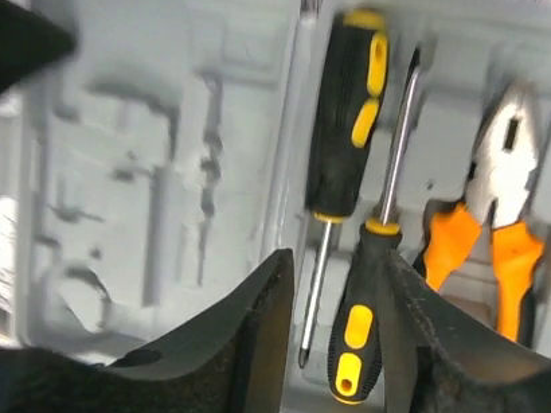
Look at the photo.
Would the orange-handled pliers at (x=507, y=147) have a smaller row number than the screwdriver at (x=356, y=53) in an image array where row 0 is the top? no
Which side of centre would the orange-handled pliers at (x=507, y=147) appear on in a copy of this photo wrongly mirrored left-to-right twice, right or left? right
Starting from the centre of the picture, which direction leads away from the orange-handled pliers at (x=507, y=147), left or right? left
